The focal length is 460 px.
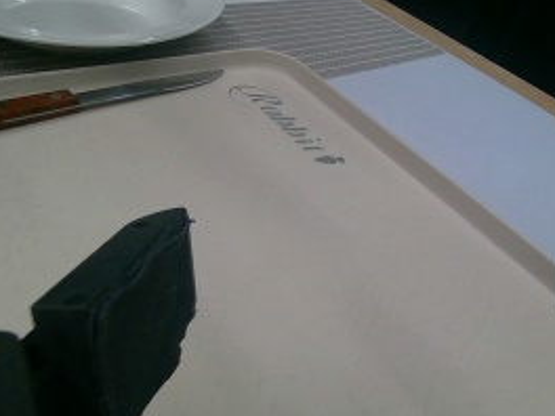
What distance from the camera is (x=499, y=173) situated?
12.31 inches

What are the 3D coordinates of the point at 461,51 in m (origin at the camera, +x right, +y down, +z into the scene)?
(0.214, -0.183, 0.507)

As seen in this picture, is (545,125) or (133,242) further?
(545,125)

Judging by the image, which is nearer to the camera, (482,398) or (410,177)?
(482,398)

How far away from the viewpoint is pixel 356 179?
27.5cm

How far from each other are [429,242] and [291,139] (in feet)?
0.361

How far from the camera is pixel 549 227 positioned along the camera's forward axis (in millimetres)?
276

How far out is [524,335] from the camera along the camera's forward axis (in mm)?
208

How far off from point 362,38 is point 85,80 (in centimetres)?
27.1

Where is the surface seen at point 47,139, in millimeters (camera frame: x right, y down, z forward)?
(-120, -36, 257)

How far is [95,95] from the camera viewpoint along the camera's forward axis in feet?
0.941

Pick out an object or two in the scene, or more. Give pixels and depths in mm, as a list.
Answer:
- knife (38, 108): 262 mm

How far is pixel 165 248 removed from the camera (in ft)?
0.271

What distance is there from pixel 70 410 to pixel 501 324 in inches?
7.87

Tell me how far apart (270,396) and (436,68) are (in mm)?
368

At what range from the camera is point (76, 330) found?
0.065 m

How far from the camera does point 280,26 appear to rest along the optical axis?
43.4cm

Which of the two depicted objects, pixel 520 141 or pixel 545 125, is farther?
pixel 545 125
